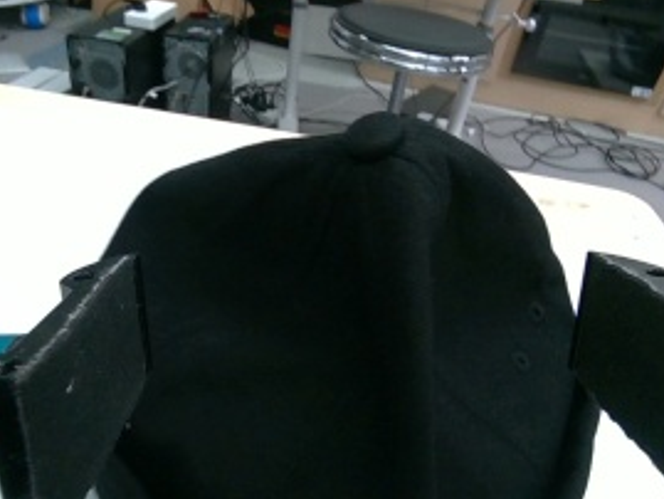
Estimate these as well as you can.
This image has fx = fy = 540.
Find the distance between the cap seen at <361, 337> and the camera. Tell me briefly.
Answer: About 134 mm from the camera.
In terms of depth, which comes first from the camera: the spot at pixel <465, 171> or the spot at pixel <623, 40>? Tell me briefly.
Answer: The spot at pixel <465, 171>, I think.
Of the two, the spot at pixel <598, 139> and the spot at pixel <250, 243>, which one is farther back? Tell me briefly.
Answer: That would be the spot at pixel <598, 139>.
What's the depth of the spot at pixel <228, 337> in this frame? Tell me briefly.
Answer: It's roughly 152 mm from the lens.
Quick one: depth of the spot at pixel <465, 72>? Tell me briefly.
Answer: Maybe 1015 mm.
